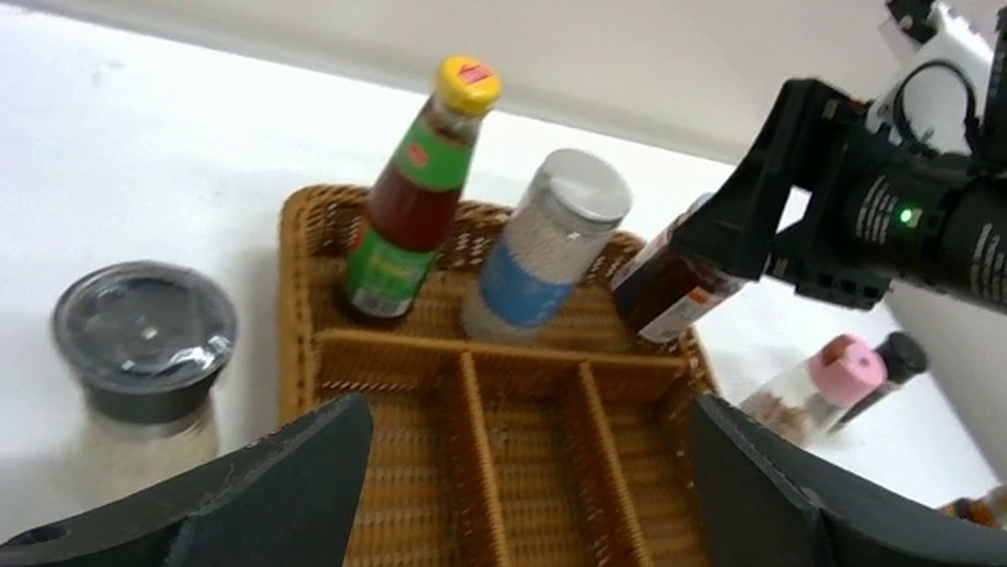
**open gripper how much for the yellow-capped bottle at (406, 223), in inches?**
1.7

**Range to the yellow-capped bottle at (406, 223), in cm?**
38.9

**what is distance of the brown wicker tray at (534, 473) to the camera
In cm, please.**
44.5

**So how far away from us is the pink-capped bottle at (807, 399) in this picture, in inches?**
20.6

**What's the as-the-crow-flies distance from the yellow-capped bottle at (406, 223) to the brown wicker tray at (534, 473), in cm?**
17.8

